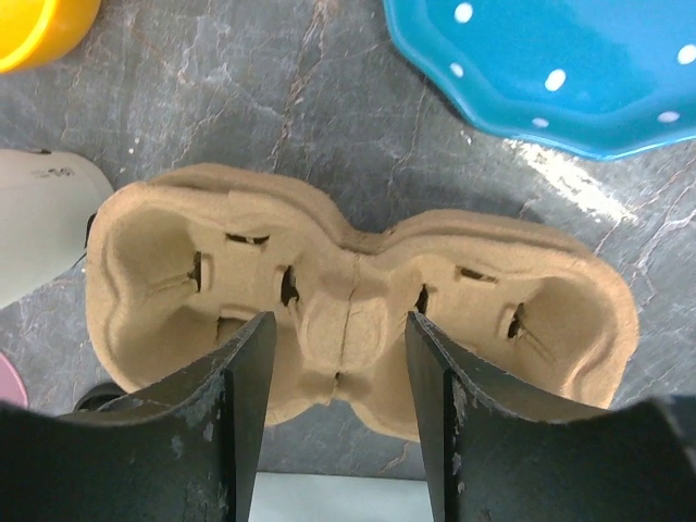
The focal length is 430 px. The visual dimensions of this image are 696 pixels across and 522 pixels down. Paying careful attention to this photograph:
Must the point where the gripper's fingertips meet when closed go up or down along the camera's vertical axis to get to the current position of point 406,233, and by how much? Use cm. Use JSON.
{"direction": "up", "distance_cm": 3.2}

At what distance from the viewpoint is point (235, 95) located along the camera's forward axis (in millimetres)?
218

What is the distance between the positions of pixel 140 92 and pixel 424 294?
0.604 ft

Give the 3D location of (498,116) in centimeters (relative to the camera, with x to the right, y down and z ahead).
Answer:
(6.5, -6.2, 18.0)

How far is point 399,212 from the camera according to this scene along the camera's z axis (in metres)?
0.22

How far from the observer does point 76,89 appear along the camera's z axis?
0.762 ft

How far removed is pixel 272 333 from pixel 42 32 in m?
0.15

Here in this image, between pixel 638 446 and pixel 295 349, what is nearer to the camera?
pixel 638 446

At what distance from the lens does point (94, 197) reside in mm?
230

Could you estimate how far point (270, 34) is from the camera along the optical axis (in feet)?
0.67

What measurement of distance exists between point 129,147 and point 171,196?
0.10 metres

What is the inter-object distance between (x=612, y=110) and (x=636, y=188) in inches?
1.65

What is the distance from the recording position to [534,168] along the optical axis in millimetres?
203

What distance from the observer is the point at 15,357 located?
1.017 feet

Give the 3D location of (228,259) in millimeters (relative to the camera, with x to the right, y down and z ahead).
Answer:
(-58, -1, 210)

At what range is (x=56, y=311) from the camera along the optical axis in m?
0.29

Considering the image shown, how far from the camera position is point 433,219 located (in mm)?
165

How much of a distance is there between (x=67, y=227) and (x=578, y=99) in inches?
9.72

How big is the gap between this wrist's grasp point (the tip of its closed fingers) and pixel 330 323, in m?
0.03

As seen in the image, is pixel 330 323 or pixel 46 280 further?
pixel 46 280

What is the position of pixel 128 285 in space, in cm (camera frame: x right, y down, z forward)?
(-9.0, 1.0, 17.5)

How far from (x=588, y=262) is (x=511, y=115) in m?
0.07

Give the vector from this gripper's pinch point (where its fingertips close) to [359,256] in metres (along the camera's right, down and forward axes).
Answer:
(0.007, -0.023, 0.016)

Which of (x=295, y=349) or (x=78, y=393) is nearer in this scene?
(x=295, y=349)

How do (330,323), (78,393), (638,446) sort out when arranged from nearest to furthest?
1. (638,446)
2. (330,323)
3. (78,393)

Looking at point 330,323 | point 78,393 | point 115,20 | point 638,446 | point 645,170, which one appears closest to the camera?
point 638,446

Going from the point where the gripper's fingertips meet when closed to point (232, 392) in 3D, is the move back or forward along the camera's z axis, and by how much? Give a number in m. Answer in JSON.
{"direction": "back", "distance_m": 0.059}
